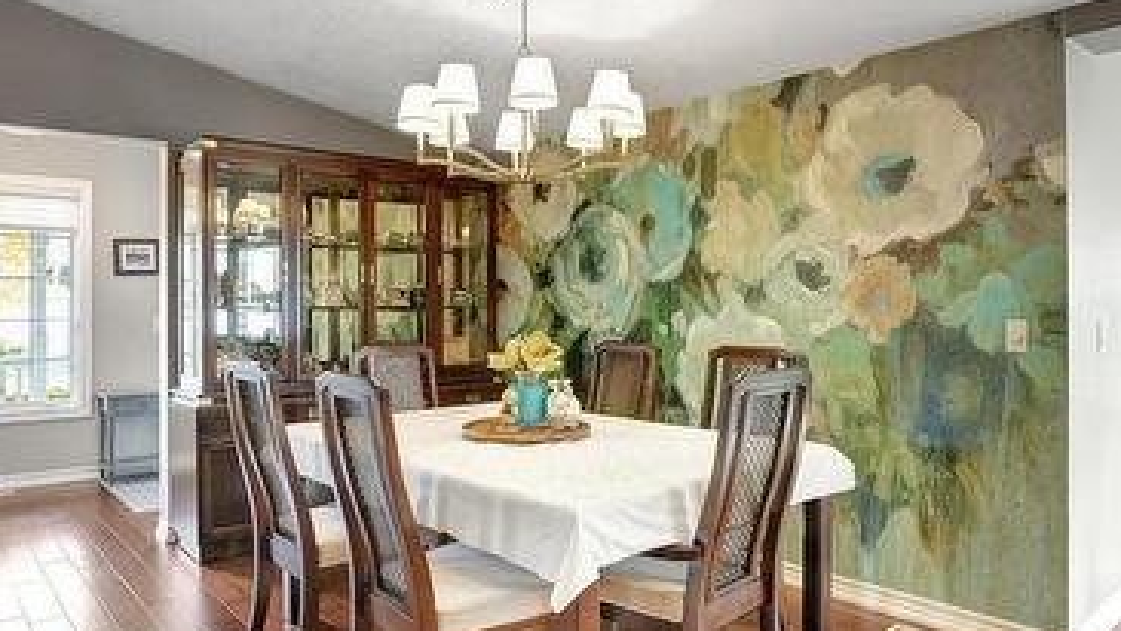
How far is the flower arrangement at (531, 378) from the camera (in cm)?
277.3
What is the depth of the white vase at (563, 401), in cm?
281.8
